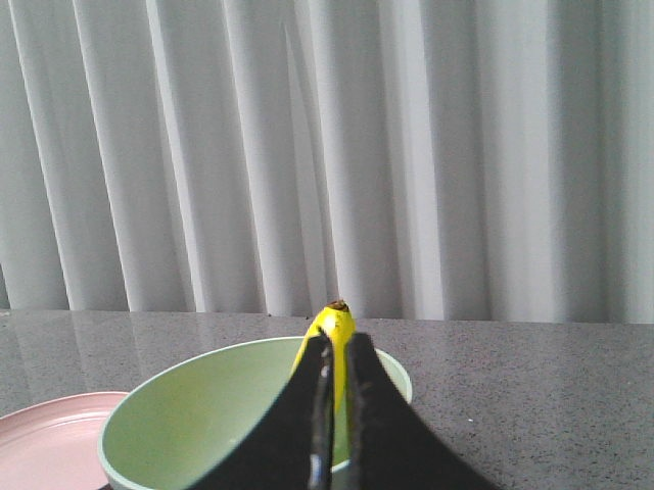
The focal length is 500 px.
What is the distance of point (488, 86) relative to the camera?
2.143 ft

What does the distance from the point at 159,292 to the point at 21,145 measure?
382 mm

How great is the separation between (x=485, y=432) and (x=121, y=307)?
2.499 feet

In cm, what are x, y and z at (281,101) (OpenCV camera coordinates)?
(-7.4, -19.8, 74.6)

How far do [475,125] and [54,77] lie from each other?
2.380 feet

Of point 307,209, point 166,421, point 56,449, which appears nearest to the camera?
point 166,421

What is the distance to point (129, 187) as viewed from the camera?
2.892 ft

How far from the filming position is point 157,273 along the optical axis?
906mm

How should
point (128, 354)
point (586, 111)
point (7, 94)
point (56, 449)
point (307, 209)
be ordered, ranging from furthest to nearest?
point (7, 94), point (307, 209), point (128, 354), point (586, 111), point (56, 449)

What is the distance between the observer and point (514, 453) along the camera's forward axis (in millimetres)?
398

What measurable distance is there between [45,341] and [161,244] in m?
0.235

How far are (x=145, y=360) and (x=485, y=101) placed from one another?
0.570 m

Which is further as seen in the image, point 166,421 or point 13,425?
point 13,425

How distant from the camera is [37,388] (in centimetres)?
62.9

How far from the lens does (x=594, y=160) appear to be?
0.629 metres

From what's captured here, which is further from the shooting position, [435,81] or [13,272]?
[13,272]

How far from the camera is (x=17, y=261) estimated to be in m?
0.995

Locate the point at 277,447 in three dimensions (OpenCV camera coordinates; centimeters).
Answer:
(-0.8, 3.0, 7.1)

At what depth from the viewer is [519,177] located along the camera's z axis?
0.655 m

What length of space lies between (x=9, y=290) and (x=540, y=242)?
992mm

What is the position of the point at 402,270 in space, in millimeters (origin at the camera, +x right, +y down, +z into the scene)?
(107, 54, 755)

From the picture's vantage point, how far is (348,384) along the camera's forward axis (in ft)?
0.301
